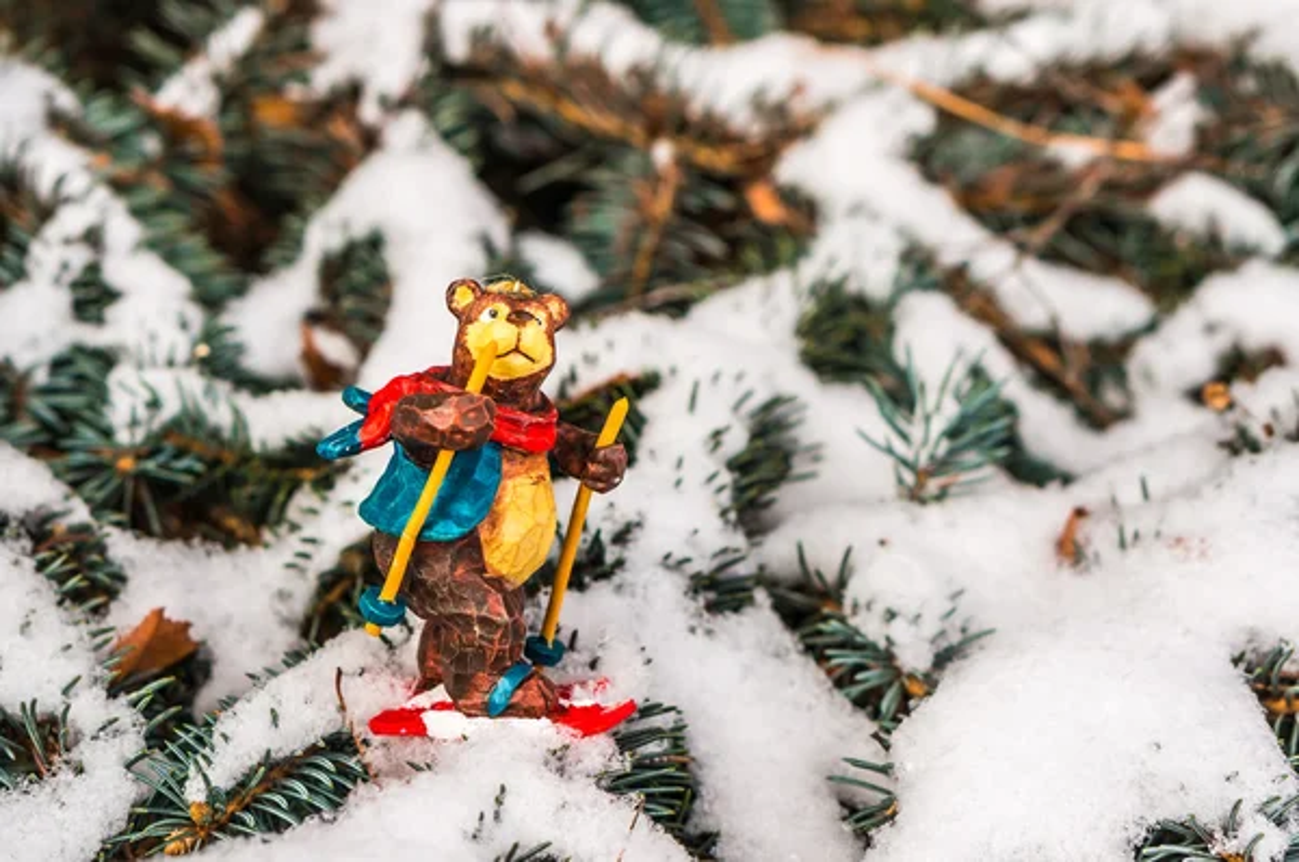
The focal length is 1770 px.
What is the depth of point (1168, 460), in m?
0.470
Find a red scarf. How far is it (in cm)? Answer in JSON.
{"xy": [431, 382], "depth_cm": 37.8}
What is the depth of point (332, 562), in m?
0.430
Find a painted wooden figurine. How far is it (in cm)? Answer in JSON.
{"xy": [475, 492], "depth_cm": 36.9}
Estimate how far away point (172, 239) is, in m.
0.502
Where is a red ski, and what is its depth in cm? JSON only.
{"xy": [457, 724], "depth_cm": 37.8}
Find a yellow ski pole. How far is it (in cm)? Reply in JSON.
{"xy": [421, 516], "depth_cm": 36.4}
